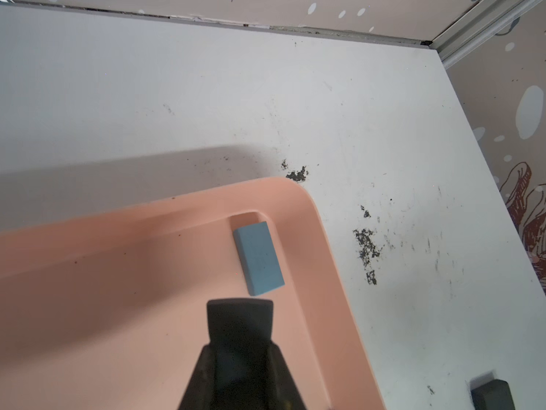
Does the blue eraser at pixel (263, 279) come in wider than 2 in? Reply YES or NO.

NO

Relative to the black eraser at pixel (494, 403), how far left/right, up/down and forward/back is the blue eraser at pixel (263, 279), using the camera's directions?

8.6 in to the left / 4.8 in up / 2.3 in back

